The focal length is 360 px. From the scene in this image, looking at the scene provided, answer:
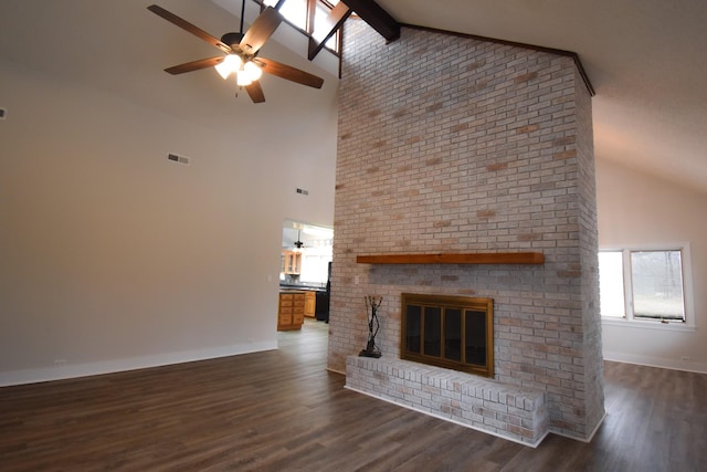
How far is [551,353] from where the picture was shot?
3135mm

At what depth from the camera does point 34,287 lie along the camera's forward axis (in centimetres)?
392

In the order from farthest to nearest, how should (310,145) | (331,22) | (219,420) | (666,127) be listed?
1. (310,145)
2. (331,22)
3. (666,127)
4. (219,420)

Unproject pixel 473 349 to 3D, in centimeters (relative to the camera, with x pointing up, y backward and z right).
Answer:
(-114, -362, 121)

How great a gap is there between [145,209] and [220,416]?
9.89ft

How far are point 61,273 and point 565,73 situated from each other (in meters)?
5.66

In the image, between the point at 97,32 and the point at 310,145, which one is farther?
the point at 310,145

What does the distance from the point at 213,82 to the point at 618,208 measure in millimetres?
6801

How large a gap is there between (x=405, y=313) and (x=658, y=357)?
4584 millimetres

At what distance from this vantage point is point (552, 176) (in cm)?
326

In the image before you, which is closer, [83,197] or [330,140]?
[83,197]

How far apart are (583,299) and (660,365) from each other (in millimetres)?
4061

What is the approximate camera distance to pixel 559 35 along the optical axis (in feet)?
9.82

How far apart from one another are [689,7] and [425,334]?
3.27 m

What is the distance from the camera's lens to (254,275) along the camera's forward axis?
237 inches

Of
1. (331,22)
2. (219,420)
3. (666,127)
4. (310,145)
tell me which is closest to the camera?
(219,420)

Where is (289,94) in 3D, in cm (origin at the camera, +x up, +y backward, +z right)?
(210, -534, -94)

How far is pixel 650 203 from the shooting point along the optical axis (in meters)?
5.91

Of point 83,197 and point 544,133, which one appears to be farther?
point 83,197

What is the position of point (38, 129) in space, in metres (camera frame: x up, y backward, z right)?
(1.18, -4.00, -3.51)

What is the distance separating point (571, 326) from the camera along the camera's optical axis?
3057mm

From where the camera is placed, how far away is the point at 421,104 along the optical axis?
4.37 metres

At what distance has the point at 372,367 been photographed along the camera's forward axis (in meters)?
3.88
